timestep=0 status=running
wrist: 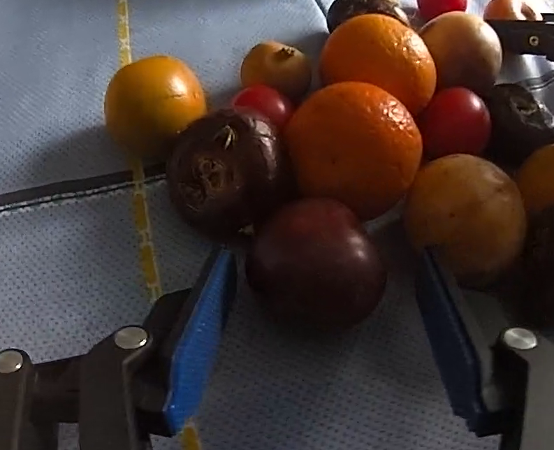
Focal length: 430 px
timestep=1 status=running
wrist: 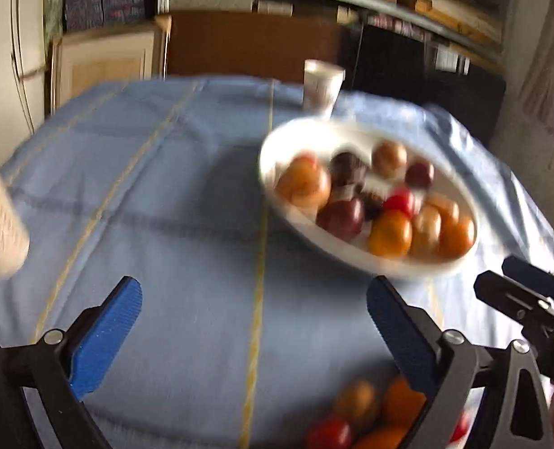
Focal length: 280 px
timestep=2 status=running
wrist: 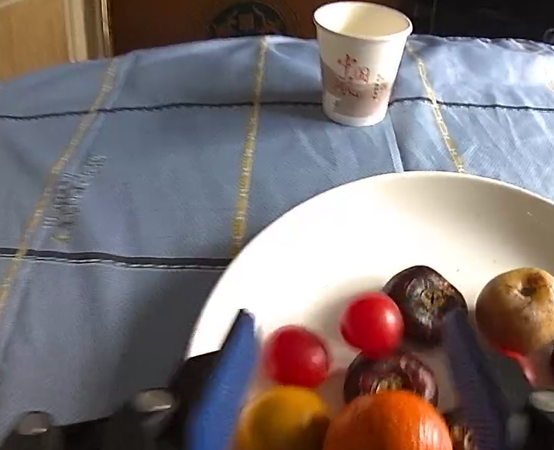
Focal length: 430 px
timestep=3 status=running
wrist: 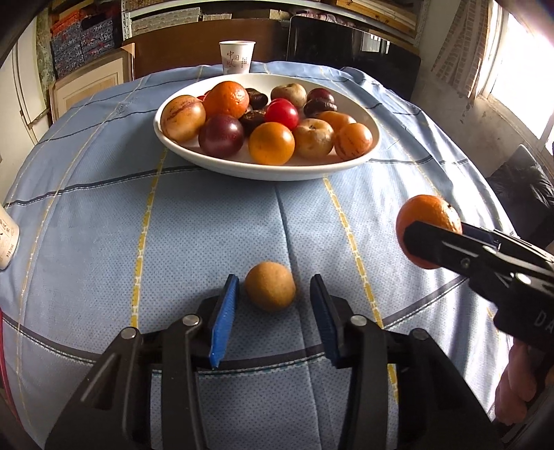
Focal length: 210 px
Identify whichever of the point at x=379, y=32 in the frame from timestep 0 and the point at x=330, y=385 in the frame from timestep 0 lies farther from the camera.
point at x=379, y=32 in the frame from timestep 0
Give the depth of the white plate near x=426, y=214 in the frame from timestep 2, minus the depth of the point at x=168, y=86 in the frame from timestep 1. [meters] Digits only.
-0.242
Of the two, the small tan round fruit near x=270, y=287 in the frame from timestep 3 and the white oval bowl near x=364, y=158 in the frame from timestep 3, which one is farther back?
white oval bowl
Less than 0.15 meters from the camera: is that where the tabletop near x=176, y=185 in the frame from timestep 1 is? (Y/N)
N
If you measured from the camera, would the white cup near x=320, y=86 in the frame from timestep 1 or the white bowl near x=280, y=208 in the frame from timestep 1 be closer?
white bowl
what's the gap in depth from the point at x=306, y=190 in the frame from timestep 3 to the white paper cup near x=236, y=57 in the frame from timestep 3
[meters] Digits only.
0.130
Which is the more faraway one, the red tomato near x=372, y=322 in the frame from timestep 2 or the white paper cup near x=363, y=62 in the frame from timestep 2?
white paper cup
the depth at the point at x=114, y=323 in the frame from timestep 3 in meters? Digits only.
0.100
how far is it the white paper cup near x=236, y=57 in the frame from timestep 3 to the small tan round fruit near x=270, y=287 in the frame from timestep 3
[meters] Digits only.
0.423
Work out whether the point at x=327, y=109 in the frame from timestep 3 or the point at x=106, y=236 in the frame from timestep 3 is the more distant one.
point at x=327, y=109 in the frame from timestep 3
